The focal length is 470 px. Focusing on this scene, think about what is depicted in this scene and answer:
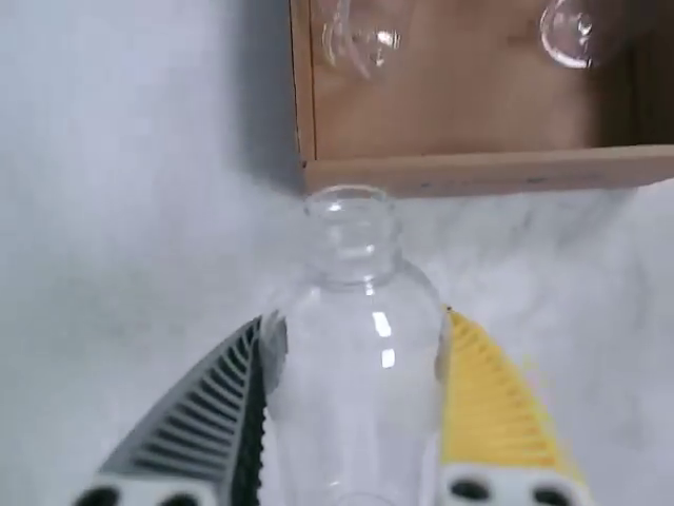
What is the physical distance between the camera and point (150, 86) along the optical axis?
26.9 centimetres

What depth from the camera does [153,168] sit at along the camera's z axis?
0.261 m

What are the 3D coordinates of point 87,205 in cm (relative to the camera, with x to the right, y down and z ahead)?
(-13.5, -2.6, 25.8)

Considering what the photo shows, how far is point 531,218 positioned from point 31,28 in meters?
0.304

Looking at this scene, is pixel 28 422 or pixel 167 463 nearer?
pixel 167 463

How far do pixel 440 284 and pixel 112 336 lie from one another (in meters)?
0.171

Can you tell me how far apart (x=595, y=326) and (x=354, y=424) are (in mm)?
178

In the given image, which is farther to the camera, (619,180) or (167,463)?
(619,180)

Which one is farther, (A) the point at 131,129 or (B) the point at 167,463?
(A) the point at 131,129

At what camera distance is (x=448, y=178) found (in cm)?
21.4

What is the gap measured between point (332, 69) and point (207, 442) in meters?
0.224

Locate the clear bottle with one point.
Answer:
[355, 364]

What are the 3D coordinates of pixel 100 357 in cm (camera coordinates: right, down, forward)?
(-12.2, 5.3, 24.4)

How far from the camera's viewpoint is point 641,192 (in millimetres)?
247

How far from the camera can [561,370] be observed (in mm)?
230

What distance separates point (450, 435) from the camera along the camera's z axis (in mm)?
90

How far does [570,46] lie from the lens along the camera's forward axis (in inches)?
10.34

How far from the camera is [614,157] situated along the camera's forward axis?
0.647 ft
